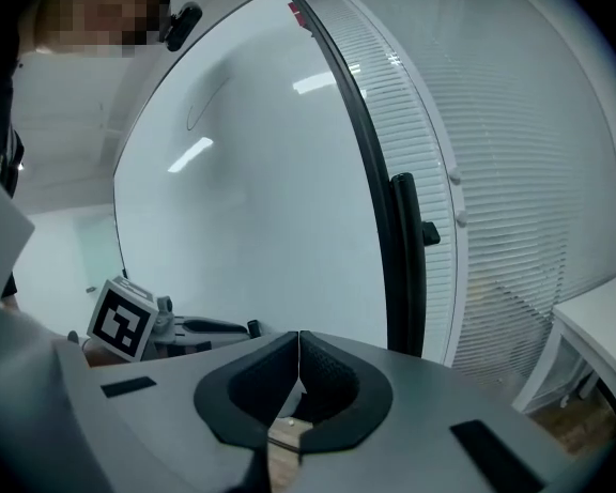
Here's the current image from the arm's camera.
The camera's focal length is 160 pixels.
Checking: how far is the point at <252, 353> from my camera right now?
Roughly 2.7 in.
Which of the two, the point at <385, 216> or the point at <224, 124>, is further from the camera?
The point at <224, 124>.
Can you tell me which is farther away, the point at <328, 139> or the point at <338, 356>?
The point at <328, 139>.
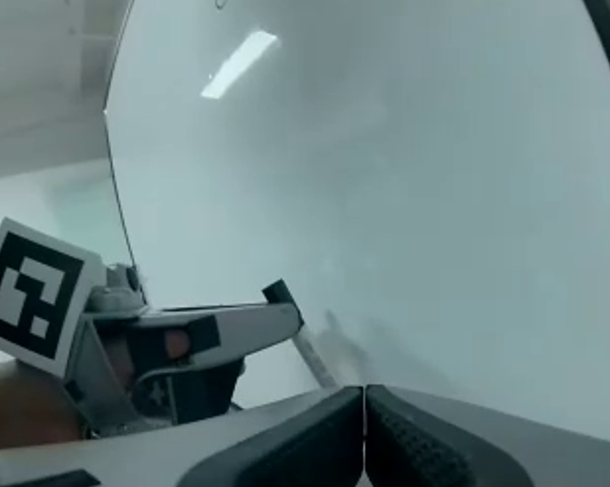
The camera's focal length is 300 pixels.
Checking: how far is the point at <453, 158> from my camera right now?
Roughly 5.2 in.
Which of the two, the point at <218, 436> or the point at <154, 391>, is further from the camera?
The point at <154, 391>.
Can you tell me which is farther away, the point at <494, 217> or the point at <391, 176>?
The point at <391, 176>.
